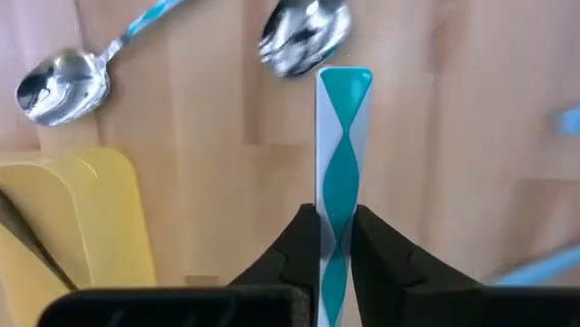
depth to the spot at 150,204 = 22.3 centimeters.
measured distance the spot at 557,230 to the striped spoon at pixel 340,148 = 21.3 centimeters.
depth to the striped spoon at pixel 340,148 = 8.9 centimeters.
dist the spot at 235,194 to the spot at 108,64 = 11.0 centimeters.
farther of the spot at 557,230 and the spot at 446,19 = The spot at 557,230.
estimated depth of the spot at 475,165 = 20.5 centimeters.
